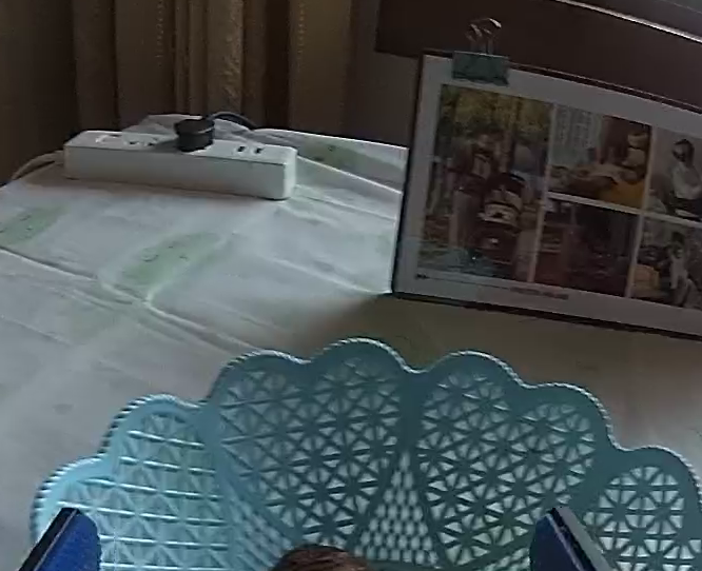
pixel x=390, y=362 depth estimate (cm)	23
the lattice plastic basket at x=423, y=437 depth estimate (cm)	23
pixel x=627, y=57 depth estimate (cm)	70
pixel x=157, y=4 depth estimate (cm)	73
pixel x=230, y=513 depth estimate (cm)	20
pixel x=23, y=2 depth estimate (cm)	70
